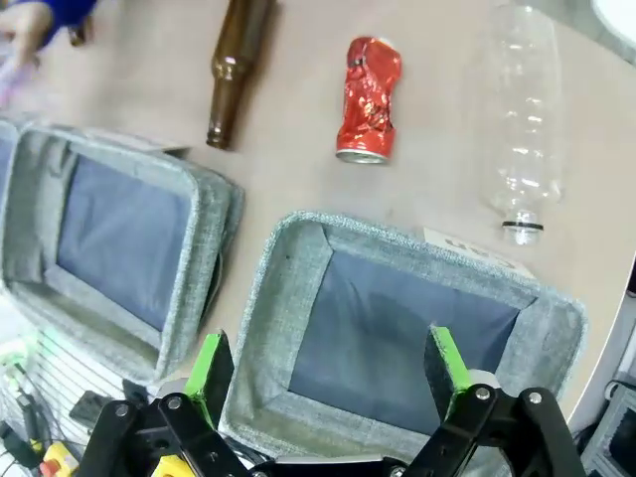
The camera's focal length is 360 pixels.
Input: What's nearer the camera in this picture, pixel column 99, row 294 or pixel column 228, row 381?
[A] pixel column 99, row 294 [B] pixel column 228, row 381
Output: [B]
Input: Taking depth into account, what's the distance between pixel column 159, row 35 and pixel column 228, row 381?
[A] 454 mm [B] 818 mm [C] 1473 mm
Output: [A]
Input: Determine whether pixel column 159, row 35 is positioned at a distance of less than 700 mm from the camera.
[A] Yes [B] No
Output: [A]
